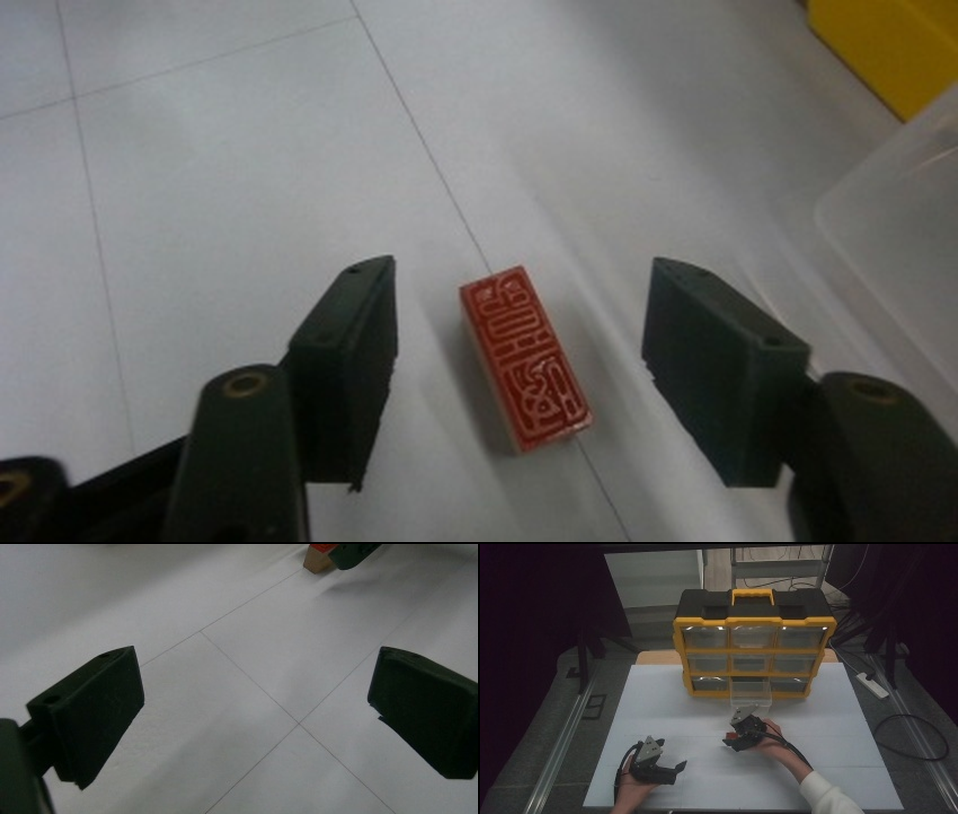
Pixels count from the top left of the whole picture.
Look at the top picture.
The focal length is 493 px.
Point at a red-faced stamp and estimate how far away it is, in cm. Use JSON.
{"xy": [522, 358], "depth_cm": 9.8}
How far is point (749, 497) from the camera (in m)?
0.109
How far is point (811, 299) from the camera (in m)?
0.128
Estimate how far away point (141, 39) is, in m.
0.161
